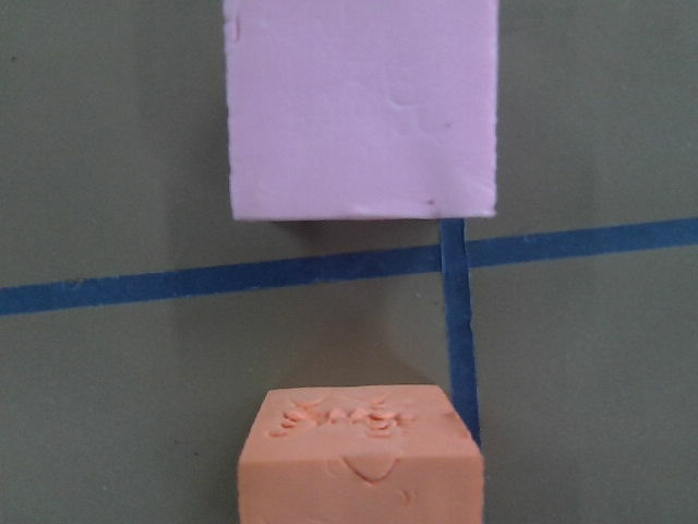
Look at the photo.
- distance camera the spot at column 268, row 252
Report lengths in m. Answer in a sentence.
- The spot at column 268, row 252 appears at a camera distance of 0.178 meters.
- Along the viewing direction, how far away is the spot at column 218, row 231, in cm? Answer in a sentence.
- From the viewpoint of this photo, the spot at column 218, row 231 is 17.7 centimeters away.
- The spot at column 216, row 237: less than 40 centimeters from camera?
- Yes.
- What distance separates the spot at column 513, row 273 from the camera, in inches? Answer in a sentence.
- The spot at column 513, row 273 lies at roughly 7.2 inches from the camera.
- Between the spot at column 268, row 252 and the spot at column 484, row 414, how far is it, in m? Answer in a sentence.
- The distance from the spot at column 484, row 414 to the spot at column 268, row 252 is 0.099 meters.
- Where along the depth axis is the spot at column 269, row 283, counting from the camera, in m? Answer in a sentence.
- From where the picture was taken, the spot at column 269, row 283 is about 0.179 meters away.
